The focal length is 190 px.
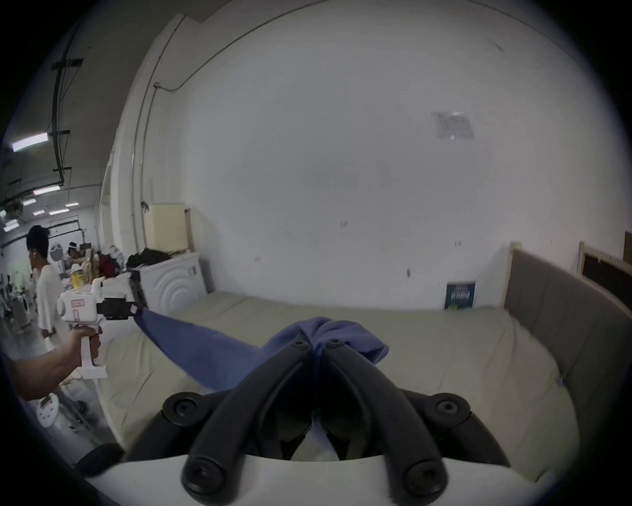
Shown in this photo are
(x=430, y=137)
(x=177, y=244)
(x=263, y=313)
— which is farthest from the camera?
(x=177, y=244)

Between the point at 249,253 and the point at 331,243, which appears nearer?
the point at 331,243

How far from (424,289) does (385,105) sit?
103.2 cm

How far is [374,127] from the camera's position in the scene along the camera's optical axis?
82.5cm

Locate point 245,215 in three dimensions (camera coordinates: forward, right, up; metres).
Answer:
(1.274, -0.509, 0.272)

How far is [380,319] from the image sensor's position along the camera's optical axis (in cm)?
84.5

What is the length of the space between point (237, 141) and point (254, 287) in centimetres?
114.2

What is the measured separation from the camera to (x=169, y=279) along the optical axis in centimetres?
113.4

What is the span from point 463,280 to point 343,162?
0.918 meters

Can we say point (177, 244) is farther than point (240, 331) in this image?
Yes

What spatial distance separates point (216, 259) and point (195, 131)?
135.0 cm

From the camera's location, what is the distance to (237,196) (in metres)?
1.279

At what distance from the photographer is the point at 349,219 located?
0.989 m

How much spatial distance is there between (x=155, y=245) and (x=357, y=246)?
5.238 feet

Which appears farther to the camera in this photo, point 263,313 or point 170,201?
point 170,201

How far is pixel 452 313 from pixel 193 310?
61.07 inches

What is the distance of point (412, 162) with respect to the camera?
79.4cm

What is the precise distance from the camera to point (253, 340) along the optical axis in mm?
745

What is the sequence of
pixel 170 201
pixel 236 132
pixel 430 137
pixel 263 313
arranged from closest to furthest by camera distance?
pixel 430 137
pixel 263 313
pixel 236 132
pixel 170 201

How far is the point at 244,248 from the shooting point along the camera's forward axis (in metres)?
1.342

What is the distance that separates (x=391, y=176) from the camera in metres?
0.855

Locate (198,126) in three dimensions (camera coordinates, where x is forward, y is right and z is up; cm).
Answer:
(135.4, -117.6, 126.7)

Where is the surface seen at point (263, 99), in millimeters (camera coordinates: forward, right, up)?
(1038, -386, 1125)
